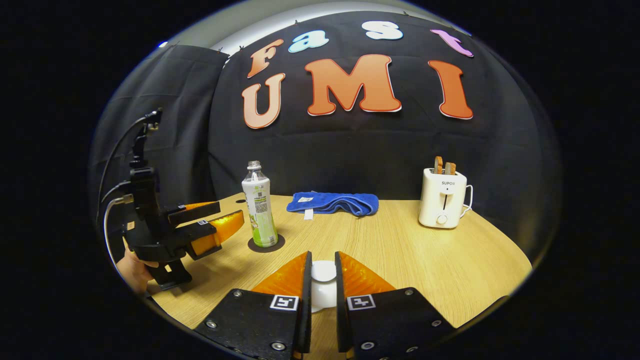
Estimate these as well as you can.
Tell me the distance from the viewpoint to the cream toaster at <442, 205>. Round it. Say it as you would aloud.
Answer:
Thirty-one centimetres
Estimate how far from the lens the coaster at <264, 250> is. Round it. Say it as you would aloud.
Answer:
Thirty-three centimetres
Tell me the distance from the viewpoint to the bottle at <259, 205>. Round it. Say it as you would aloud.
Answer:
Thirty-one centimetres
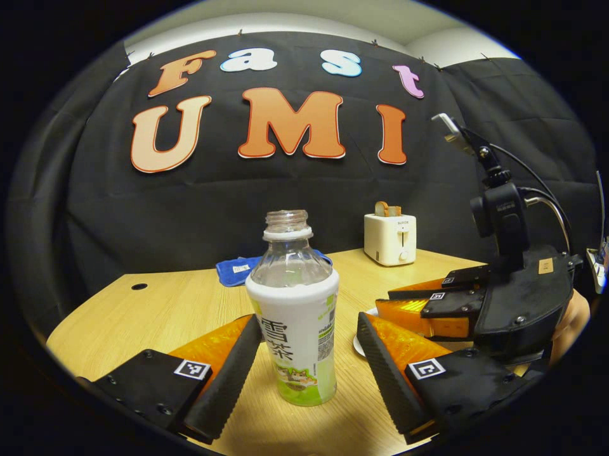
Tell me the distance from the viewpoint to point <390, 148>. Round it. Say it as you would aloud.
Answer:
Seventy centimetres
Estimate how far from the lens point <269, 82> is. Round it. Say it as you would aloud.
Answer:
Fifty-three centimetres
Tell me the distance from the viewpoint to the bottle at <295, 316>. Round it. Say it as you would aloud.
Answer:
Ten centimetres
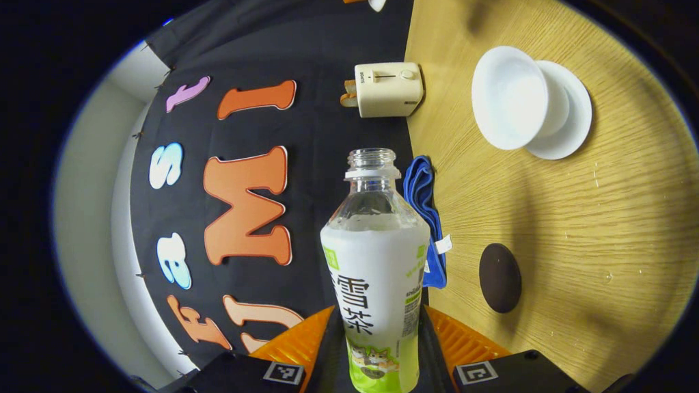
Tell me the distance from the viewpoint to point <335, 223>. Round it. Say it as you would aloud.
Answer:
Ten centimetres
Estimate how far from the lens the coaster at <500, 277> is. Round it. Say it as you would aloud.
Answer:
Eighteen centimetres
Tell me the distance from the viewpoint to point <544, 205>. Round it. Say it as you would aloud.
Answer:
Twelve centimetres
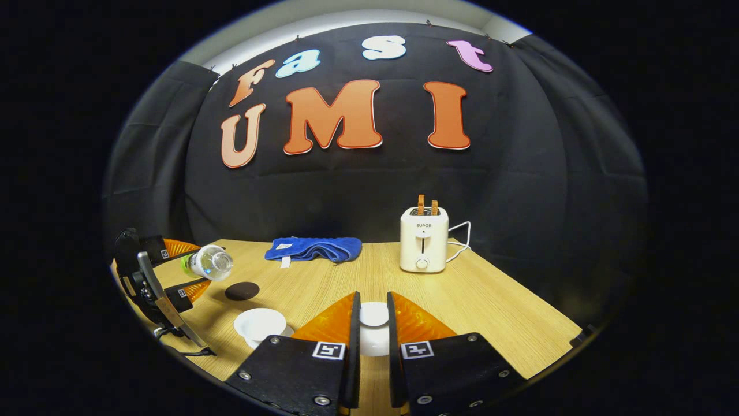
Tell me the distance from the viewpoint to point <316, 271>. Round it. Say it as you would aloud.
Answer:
Forty-nine centimetres
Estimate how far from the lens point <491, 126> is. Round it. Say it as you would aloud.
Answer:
Forty-seven centimetres
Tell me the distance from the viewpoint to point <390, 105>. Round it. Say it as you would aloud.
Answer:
Fifty-three centimetres
